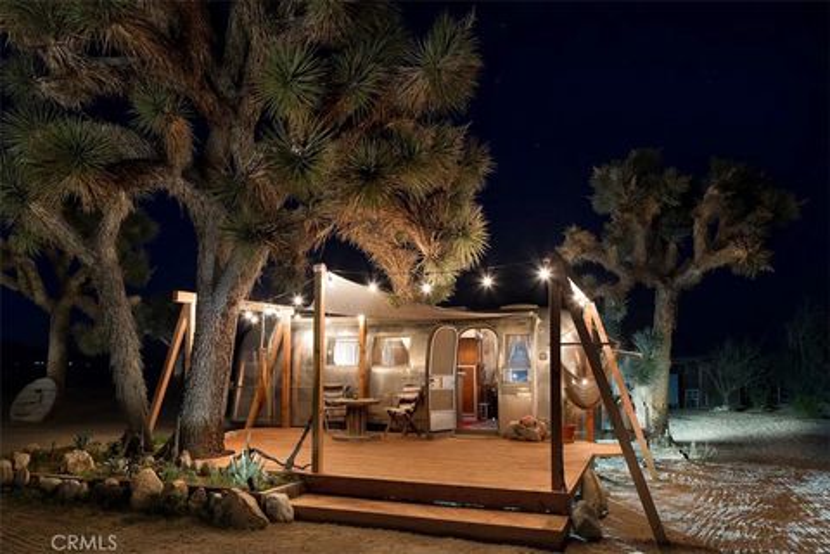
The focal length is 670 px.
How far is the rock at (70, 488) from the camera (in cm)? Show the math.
Edges: (56, 490), (83, 490)
True size ≈ 28.4 cm
Size in pixels = 83 − 56 = 27 px
Distance = focal length × true size / size in pixels = 670 × 28.4 / 27 = 704.7 cm
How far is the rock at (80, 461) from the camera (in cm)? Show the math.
Edges: (62, 464), (95, 464)
True size ≈ 38.3 cm
Size in pixels = 95 − 62 = 33 px
Distance = focal length × true size / size in pixels = 670 × 38.3 / 33 = 777.6 cm
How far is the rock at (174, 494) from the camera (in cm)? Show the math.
Edges: (176, 479), (176, 515)
True size ≈ 36.3 cm
Size in pixels = 515 − 479 = 36 px
Distance = focal length × true size / size in pixels = 670 × 36.3 / 36 = 675.6 cm
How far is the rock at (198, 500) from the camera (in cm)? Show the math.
Edges: (199, 486), (195, 515)
True size ≈ 29.0 cm
Size in pixels = √((199 − 195)² + (515 − 486)²) = 29 px
Distance = focal length × true size / size in pixels = 670 × 29.0 / 29 = 670.0 cm
